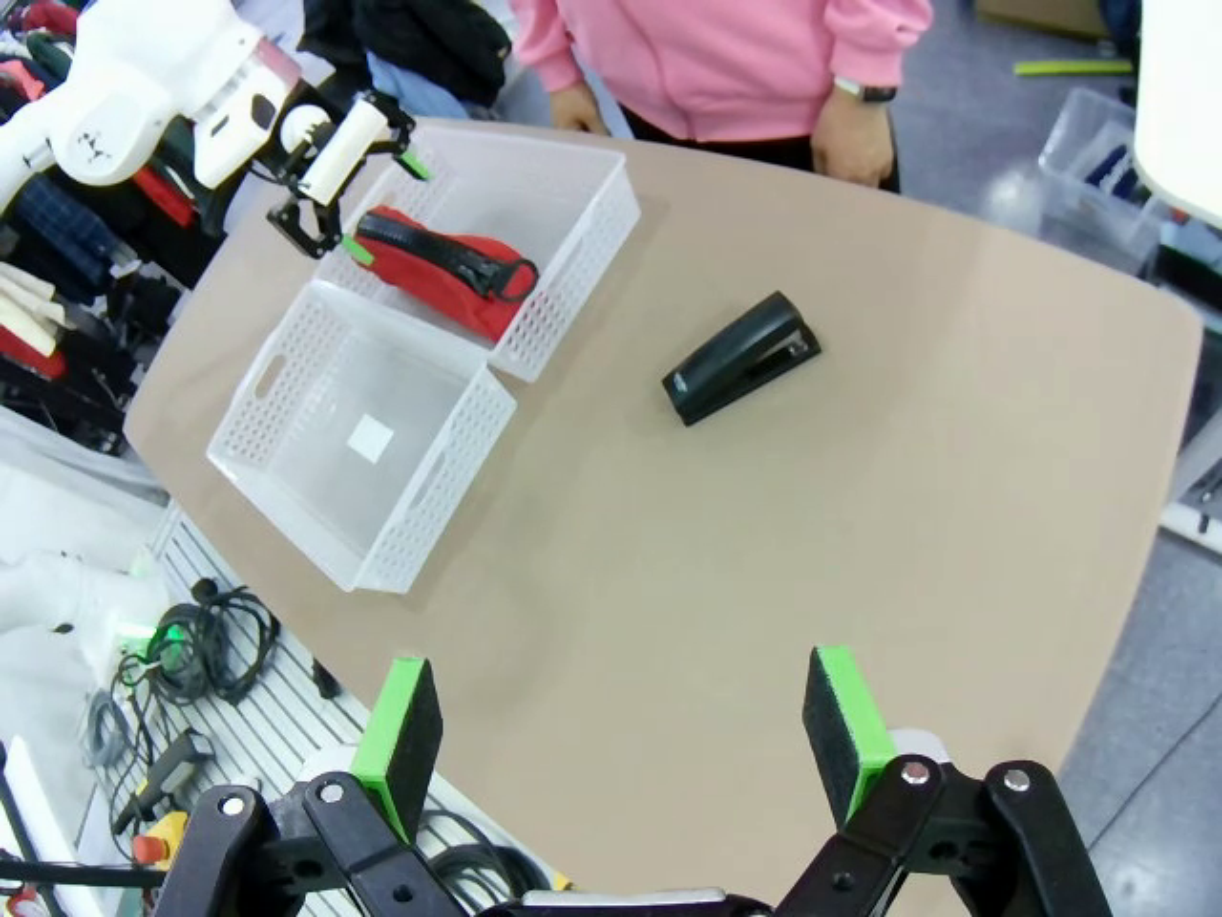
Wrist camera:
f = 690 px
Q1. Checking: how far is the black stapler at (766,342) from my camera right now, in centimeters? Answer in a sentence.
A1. The camera sees the black stapler at (766,342) at a depth of 47.4cm.

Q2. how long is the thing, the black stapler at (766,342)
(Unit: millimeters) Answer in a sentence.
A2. The span of the black stapler at (766,342) along its longest direction is 110mm.

